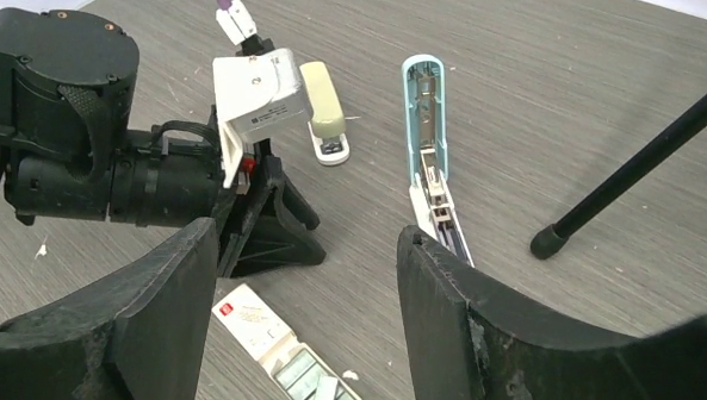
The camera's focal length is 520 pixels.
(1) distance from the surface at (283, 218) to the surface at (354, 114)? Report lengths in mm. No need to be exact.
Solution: about 180 millimeters
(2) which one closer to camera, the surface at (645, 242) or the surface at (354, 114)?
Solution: the surface at (645, 242)
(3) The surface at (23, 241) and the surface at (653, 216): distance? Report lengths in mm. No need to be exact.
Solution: about 511 millimeters
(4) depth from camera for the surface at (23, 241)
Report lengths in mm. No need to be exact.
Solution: about 423 millimeters
